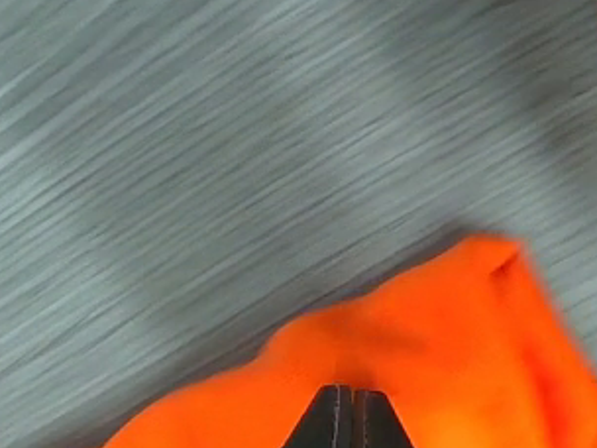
### From where this photo was taken, how far away is the spot at pixel column 328, row 395? I need it in inches.
Estimated at 5.5 in.

### What is the true 3D distance from the spot at pixel column 201, row 209 to the spot at pixel column 542, row 112? I need it in inches.
Roughly 3.0 in.

### Where along the depth axis is the spot at pixel column 480, row 315, counting from the camera? I need it in inches.
Estimated at 6.3 in.

### depth from camera for the spot at pixel column 340, row 32
I need it in inches.
I'd say 6.4 in.

### The spot at pixel column 246, row 242 from the spot at pixel column 340, row 32, distance? I need it in inches.
Roughly 1.9 in in a straight line.

### How far is it from the spot at pixel column 328, row 395 over to the spot at pixel column 480, row 315? I need it in inches.
Best guess: 1.6 in.

### distance camera the spot at pixel column 293, row 378
I need it in inches.
It's roughly 6.6 in from the lens.

